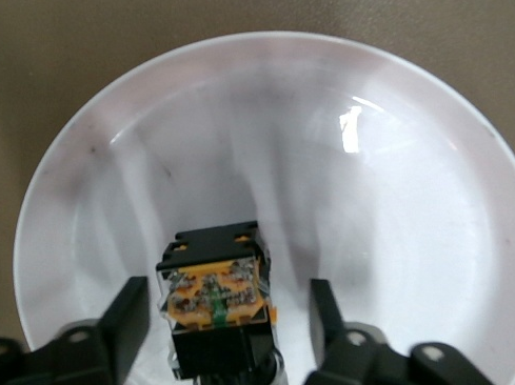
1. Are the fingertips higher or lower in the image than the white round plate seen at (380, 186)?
The fingertips are lower in the image.
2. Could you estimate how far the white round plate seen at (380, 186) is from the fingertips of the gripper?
Something like 0.074 metres.
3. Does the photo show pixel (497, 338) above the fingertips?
No.
